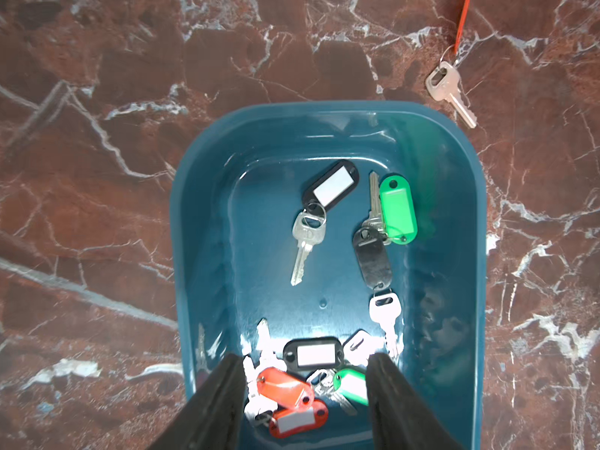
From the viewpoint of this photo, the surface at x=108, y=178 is 18 centimetres away.
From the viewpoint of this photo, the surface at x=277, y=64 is 18 centimetres away.
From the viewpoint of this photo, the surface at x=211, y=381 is 8 centimetres away.
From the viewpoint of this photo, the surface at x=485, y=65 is 19 centimetres away.
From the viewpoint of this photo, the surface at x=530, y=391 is 23 centimetres away.
